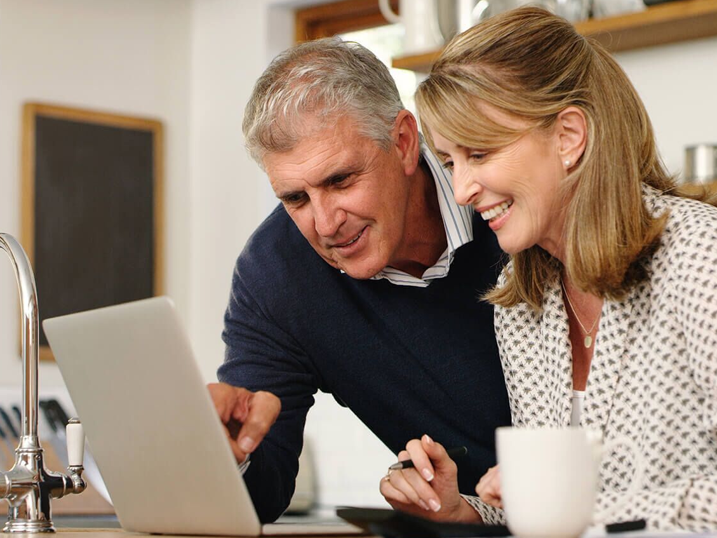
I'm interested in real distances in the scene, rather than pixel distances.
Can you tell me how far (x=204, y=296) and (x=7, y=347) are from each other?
768mm

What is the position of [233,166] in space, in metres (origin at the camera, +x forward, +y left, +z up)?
(4.52, 0.44, 0.36)

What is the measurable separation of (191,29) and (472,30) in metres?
3.14

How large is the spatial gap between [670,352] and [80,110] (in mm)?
3157

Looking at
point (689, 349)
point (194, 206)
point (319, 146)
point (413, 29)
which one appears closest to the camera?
point (689, 349)

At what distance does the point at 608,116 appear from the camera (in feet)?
5.34

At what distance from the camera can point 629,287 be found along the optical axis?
1564 millimetres

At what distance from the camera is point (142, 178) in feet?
14.8

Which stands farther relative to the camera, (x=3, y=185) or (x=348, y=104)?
(x=3, y=185)

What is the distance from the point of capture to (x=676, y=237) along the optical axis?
149cm

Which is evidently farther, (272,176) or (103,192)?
(103,192)

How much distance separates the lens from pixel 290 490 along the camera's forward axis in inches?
76.0

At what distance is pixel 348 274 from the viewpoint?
1.95 metres

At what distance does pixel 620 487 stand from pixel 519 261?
35 centimetres

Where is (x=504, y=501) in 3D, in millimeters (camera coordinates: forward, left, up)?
(1148, -129, -205)

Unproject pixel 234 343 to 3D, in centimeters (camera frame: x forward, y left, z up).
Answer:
(212, 20, -12)

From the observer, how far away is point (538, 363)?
1.76 metres

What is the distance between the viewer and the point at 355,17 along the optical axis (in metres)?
4.46

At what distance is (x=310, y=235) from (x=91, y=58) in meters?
2.65

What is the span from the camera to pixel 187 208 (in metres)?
4.65

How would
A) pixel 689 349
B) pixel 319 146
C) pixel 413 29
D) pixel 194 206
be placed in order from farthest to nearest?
1. pixel 194 206
2. pixel 413 29
3. pixel 319 146
4. pixel 689 349

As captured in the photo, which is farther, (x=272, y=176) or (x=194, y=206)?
(x=194, y=206)

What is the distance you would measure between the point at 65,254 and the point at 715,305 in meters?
3.17
